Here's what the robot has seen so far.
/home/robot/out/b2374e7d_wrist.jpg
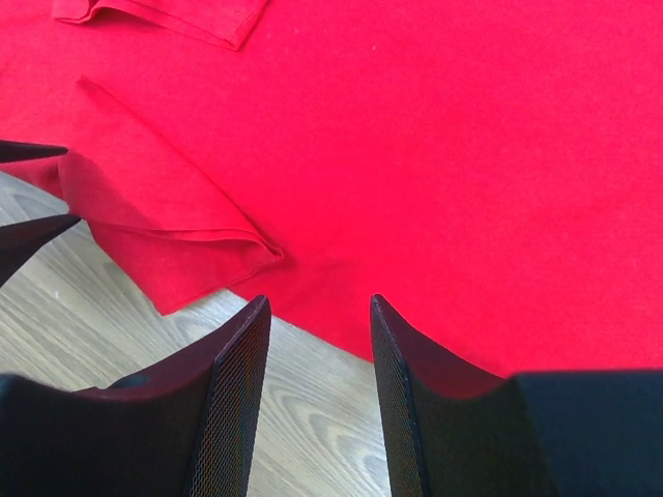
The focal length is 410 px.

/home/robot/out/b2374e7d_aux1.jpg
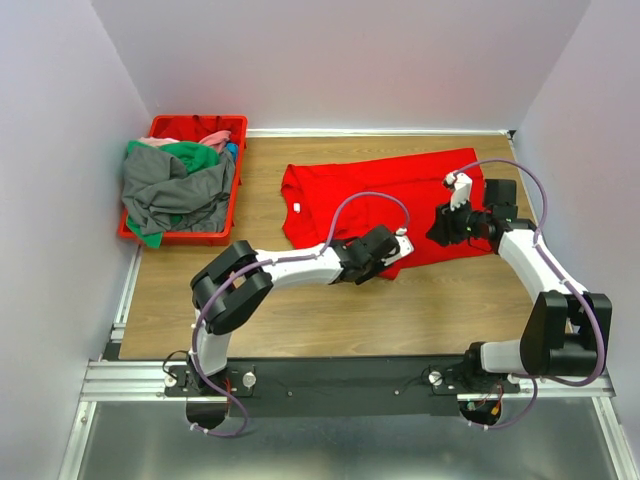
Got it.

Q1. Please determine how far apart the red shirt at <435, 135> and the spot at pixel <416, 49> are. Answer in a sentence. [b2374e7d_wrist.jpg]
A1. Measured in 3D, the distance from the red shirt at <435, 135> to the spot at pixel <416, 49> is 2.1 inches.

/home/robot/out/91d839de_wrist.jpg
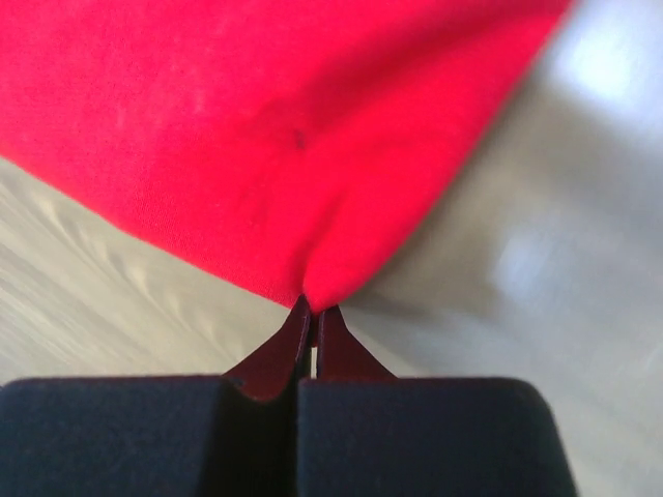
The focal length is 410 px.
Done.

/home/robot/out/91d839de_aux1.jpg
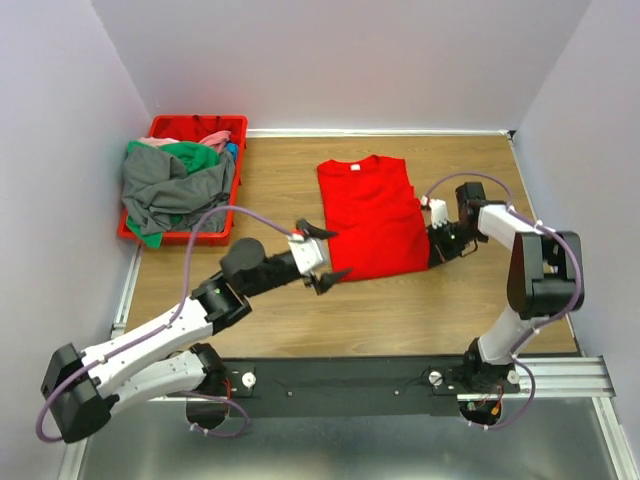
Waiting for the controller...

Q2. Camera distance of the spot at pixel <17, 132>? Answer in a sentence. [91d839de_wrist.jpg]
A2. Seen from the camera, the spot at pixel <17, 132> lies at a depth of 6.2 inches.

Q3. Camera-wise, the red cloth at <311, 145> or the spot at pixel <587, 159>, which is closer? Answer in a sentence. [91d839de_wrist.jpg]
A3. Between the red cloth at <311, 145> and the spot at pixel <587, 159>, the one more in the foreground is the spot at pixel <587, 159>.

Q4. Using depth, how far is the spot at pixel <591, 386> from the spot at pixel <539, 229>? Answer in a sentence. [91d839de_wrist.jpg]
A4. A straight line from the spot at pixel <591, 386> to the spot at pixel <539, 229> would be 2.4 inches long.

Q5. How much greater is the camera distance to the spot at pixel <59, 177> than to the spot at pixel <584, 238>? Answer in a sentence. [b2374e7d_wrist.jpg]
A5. The spot at pixel <59, 177> is more remote from the camera than the spot at pixel <584, 238> by 1.8 inches.

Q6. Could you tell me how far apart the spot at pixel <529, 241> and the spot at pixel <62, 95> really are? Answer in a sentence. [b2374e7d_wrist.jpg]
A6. Measured point to point, the spot at pixel <529, 241> and the spot at pixel <62, 95> are 12.7 inches apart.

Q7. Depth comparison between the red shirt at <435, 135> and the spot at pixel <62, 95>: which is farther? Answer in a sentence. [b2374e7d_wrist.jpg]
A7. Seen from the camera, of the red shirt at <435, 135> and the spot at pixel <62, 95> the further one is the spot at pixel <62, 95>.

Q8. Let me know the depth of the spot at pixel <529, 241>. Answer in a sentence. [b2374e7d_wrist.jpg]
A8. The camera sees the spot at pixel <529, 241> at a depth of 9.0 inches.

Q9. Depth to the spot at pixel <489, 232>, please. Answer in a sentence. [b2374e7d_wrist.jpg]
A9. The estimated depth of the spot at pixel <489, 232> from the camera is 9.1 inches.

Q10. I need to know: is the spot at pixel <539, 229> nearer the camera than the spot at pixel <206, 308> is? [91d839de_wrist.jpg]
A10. Yes.

